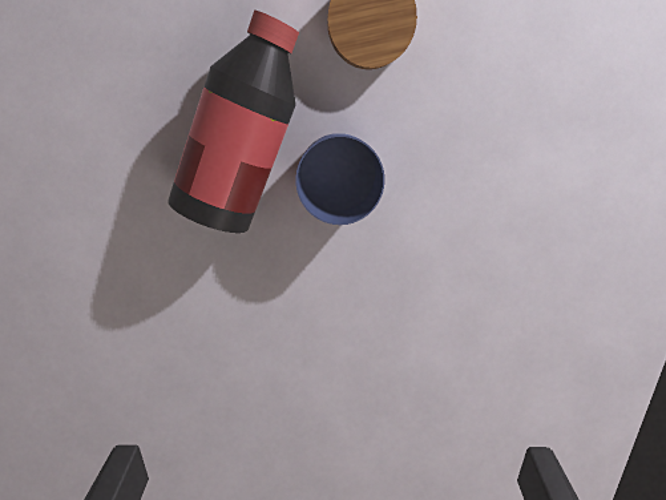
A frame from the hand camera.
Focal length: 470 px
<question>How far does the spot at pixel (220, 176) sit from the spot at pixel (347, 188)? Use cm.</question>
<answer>10</answer>
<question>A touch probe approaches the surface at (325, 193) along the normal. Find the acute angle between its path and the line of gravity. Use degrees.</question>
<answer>0</answer>
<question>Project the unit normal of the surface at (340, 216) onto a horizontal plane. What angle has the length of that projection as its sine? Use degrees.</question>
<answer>87</answer>
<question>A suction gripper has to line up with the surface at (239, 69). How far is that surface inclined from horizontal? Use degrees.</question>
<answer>36</answer>
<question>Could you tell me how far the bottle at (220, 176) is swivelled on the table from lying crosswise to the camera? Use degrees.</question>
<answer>67</answer>
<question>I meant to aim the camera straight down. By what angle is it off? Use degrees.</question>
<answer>17</answer>
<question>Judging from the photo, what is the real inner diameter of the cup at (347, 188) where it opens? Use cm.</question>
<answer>6</answer>
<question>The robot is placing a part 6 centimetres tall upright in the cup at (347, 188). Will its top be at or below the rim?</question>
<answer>No.</answer>
